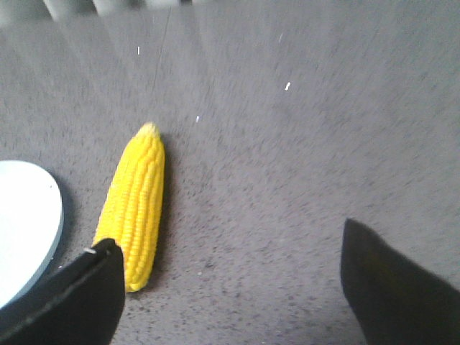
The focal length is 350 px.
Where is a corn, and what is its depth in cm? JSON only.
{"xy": [131, 211], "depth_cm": 29.8}
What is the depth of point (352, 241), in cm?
10.8
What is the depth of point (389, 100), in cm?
39.6
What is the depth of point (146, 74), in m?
0.491
